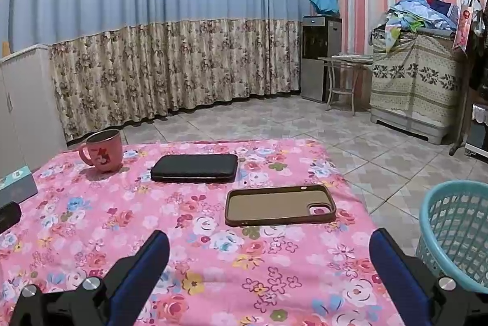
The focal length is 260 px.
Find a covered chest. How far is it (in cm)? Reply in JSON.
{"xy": [416, 80], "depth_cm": 173.4}
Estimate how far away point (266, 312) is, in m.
0.201
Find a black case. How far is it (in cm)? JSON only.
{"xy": [195, 168], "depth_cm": 43.3}
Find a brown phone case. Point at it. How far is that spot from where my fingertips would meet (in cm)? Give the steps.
Where the fingertips would meet: pixel (270, 227), depth: about 12.9 cm
Brown phone case: pixel (280, 205), depth: about 35.5 cm
Ahead = object depth - fingertip depth = 35.5 - 12.9 = 22.6 cm
Right of the fingertips: about 1.7 cm
Down from the fingertips: about 3.2 cm
Total distance = sqrt(ahead^2 + right^2 + down^2) = sqrt(22.6^2 + 1.7^2 + 3.2^2) = 22.9 cm
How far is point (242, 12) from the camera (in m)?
2.460
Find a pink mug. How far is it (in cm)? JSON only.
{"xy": [102, 151], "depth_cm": 41.7}
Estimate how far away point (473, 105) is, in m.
1.452
